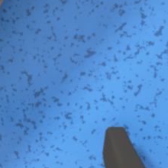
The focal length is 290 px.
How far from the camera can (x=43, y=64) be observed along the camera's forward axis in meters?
0.120

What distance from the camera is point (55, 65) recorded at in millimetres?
119

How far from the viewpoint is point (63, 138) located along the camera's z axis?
0.403 ft

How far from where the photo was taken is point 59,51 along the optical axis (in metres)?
0.118

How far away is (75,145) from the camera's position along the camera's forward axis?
0.122m

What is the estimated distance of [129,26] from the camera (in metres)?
0.111

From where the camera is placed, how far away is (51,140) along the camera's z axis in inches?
4.89
